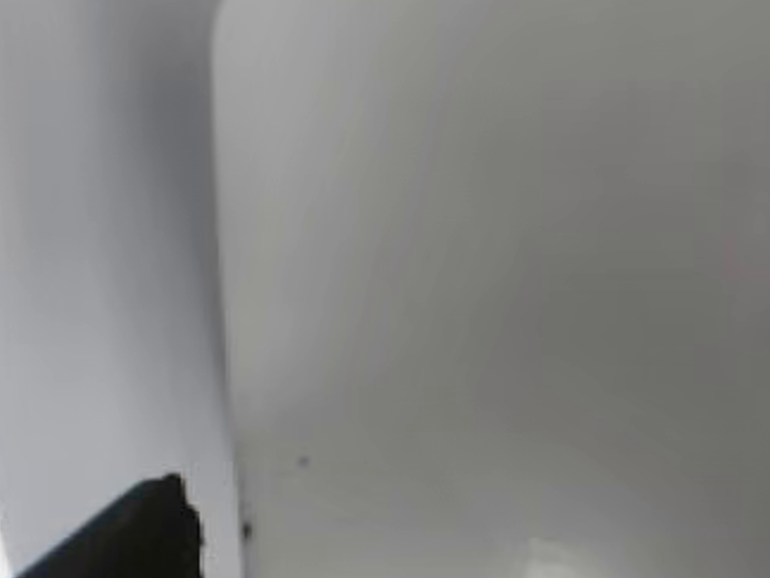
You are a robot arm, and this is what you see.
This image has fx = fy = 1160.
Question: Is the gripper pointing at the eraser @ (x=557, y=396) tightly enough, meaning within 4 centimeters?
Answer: Yes

